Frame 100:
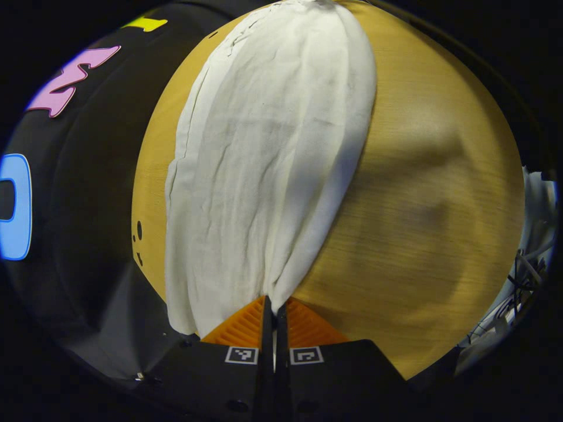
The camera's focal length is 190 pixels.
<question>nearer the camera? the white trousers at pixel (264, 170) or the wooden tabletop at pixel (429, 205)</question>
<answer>The wooden tabletop.</answer>
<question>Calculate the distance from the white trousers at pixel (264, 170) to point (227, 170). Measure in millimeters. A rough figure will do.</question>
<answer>40 mm.</answer>
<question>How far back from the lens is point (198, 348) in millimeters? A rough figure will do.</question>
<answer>59 mm.</answer>
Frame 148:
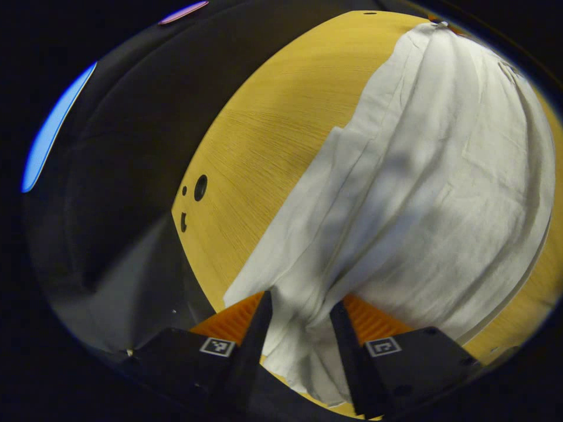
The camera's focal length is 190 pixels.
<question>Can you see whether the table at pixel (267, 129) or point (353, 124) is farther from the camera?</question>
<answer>The table at pixel (267, 129).</answer>
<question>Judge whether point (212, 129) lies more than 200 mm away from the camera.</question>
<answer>Yes.</answer>
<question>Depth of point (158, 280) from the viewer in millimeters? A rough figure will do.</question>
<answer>367 mm.</answer>
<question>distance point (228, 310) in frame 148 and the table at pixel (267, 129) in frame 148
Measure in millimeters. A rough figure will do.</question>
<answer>265 mm.</answer>
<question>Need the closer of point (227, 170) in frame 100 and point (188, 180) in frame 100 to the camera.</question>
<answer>Point (227, 170) in frame 100.</answer>
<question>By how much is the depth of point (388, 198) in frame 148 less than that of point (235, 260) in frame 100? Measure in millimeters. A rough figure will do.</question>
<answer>37 mm.</answer>
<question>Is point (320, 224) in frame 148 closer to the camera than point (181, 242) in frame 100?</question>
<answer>Yes.</answer>
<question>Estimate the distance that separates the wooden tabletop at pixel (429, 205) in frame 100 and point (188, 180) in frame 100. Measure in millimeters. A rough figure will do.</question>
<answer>238 mm.</answer>
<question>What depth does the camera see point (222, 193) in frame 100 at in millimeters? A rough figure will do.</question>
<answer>159 mm.</answer>
